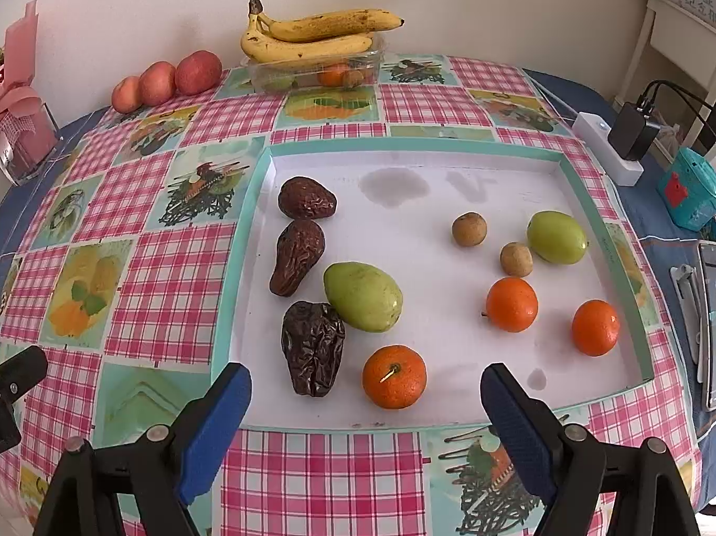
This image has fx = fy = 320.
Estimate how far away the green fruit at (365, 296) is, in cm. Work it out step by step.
True size ≈ 4.8 cm
Endpoints: (324, 283), (401, 309)
Apparent size = √((401 − 324)² + (309 − 283)²) = 81 px
Distance from the camera = focal length × true size / apparent size = 320 × 4.8 / 81 = 19.0 cm
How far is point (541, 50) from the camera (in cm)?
39.6
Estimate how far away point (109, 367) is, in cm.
18.6
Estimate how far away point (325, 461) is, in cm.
16.3
